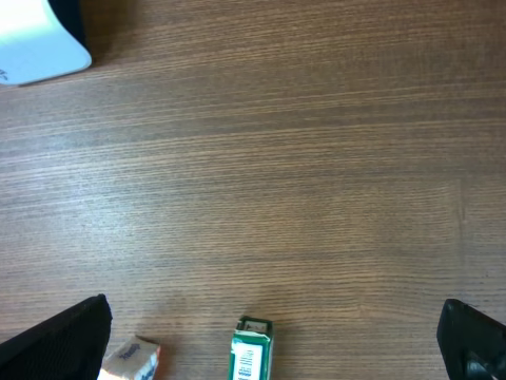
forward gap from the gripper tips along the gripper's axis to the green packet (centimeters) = 9.5
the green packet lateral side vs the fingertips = left
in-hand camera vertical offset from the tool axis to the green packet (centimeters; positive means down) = +11.4
